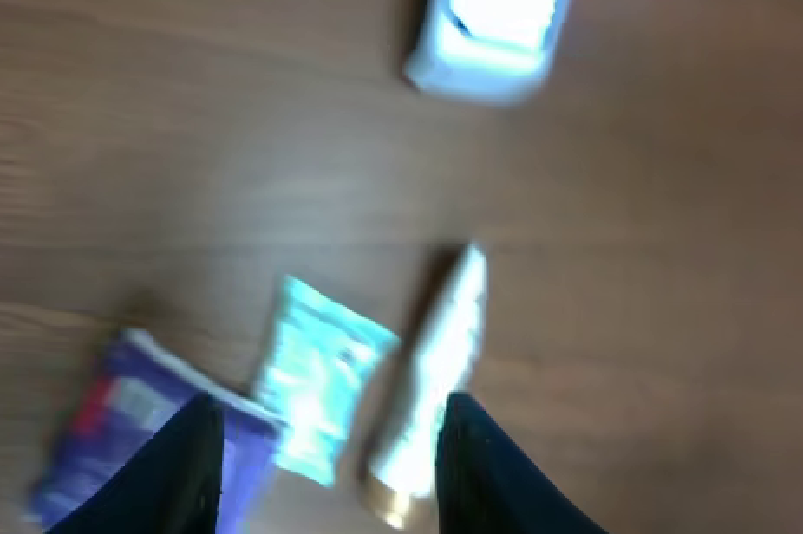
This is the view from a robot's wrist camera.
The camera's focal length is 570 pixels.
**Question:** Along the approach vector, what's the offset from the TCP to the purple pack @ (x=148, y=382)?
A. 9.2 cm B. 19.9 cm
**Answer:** B

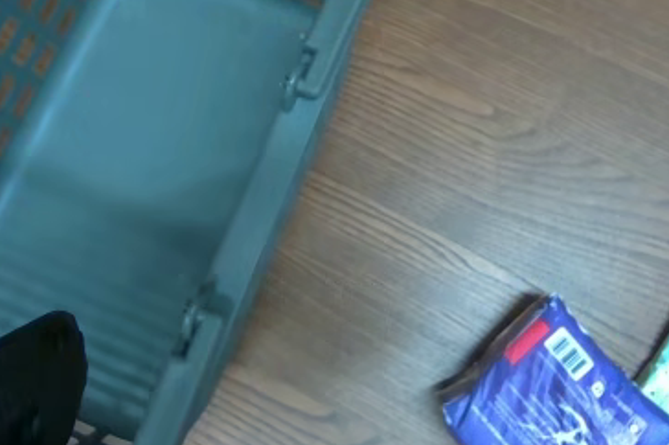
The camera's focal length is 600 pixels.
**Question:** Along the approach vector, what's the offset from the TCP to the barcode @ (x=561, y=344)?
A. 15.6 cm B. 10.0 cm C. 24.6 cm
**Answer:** C

